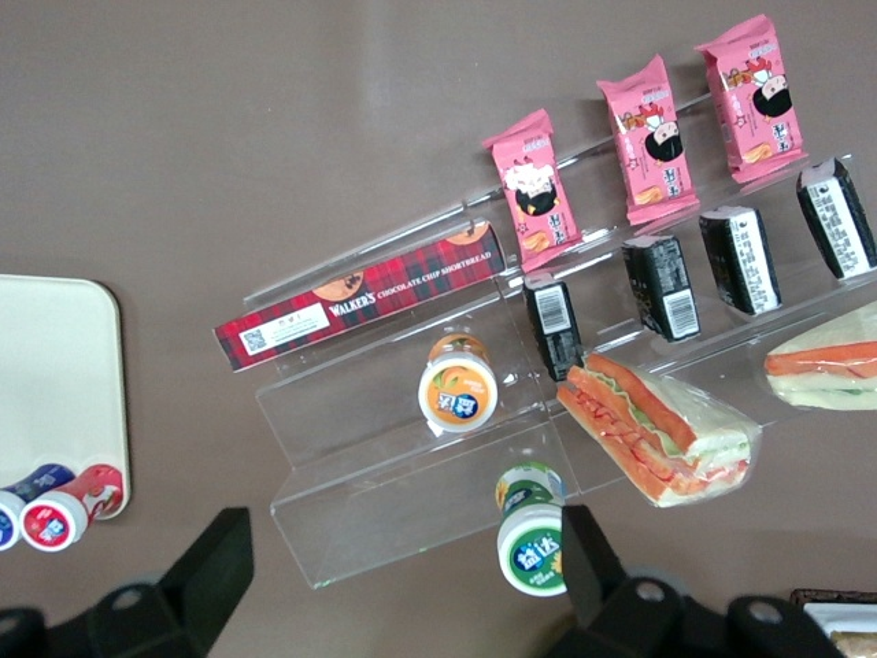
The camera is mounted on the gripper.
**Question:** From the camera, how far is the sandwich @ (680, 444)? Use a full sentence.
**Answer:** In camera coordinates, the sandwich @ (680, 444) has a depth of 281 millimeters.

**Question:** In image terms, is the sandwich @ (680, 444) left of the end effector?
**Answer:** No.

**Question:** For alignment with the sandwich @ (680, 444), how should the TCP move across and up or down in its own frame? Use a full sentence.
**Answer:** The gripper should go 135 millimeters to the right and 24 millimeters down.

